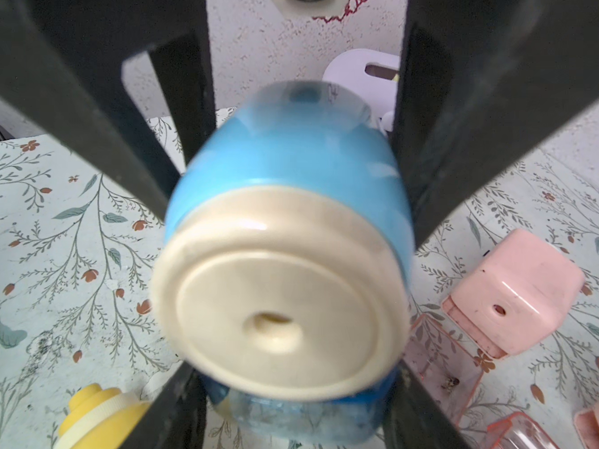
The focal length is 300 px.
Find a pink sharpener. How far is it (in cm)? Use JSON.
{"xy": [507, 304], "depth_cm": 19.8}
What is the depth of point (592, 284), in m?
0.302
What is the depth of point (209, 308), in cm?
5.3
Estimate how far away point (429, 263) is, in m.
0.297
